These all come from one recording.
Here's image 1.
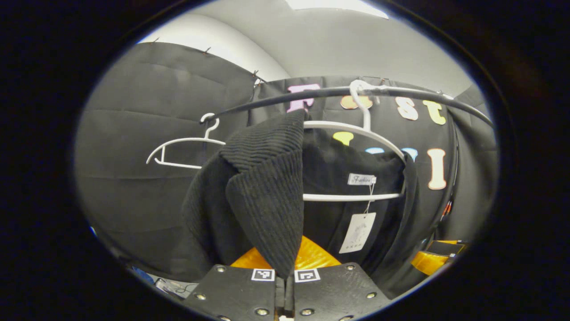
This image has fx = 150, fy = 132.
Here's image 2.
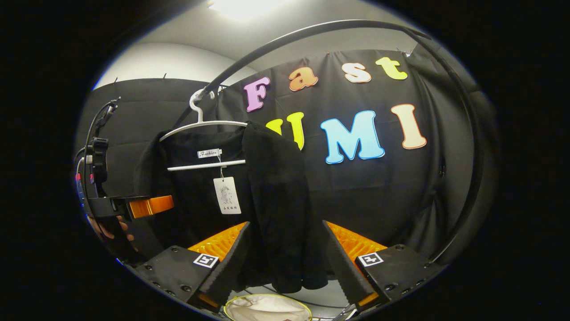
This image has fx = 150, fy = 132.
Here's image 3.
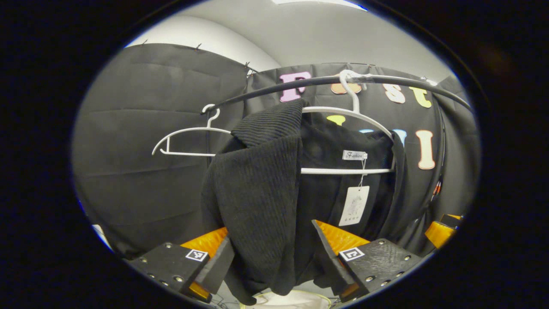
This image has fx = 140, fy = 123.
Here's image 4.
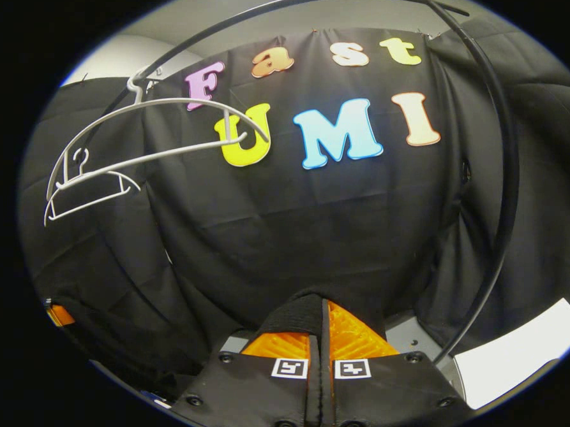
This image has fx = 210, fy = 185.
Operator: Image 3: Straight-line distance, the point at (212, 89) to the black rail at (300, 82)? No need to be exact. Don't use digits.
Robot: one thousand two millimetres
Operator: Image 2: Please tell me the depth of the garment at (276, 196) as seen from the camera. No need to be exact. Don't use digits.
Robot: two hundred fifty-four millimetres
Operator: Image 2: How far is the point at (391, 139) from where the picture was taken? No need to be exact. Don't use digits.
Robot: six hundred forty-three millimetres
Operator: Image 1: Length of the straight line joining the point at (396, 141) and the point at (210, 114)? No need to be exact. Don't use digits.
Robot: nine hundred ninety-one millimetres
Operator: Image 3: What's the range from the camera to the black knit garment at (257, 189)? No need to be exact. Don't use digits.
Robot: one hundred sixteen millimetres
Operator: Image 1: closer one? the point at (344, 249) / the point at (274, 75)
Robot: the point at (344, 249)
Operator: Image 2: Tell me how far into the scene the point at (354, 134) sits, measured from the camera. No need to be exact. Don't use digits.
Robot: seven hundred fifty-six millimetres
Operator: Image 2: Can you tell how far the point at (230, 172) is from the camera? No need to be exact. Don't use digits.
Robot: two hundred sixty-nine millimetres
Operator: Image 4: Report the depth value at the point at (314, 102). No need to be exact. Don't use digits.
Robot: seven hundred ninety-nine millimetres
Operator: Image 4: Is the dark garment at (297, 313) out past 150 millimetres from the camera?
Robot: no
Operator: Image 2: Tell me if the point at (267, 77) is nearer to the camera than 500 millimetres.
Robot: no
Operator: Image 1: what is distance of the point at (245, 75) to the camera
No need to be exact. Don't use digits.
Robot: one thousand one hundred eighty-five millimetres
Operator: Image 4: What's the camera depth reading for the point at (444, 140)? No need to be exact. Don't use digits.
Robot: six hundred sixty-three millimetres
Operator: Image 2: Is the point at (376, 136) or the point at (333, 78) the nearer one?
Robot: the point at (376, 136)
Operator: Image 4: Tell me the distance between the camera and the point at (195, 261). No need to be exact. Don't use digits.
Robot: one thousand thirty-five millimetres
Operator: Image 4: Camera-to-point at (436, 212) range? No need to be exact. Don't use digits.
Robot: seven hundred sixty-six millimetres
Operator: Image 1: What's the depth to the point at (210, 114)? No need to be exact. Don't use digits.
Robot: four hundred nine millimetres
